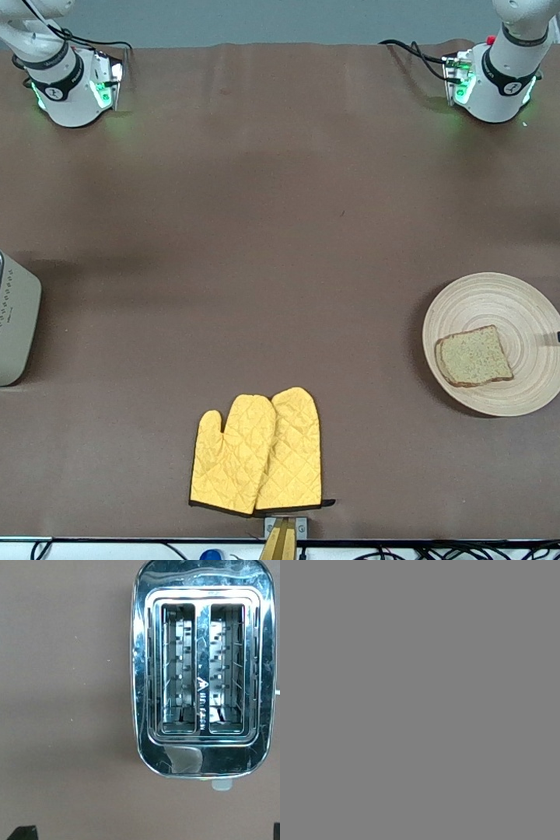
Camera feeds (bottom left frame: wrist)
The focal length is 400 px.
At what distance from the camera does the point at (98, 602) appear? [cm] 59.9
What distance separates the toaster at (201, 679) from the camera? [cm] 42.4
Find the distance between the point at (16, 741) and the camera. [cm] 65.2
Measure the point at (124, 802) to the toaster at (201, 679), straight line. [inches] 11.9
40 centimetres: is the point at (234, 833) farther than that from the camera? yes
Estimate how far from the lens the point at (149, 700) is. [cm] 43.2
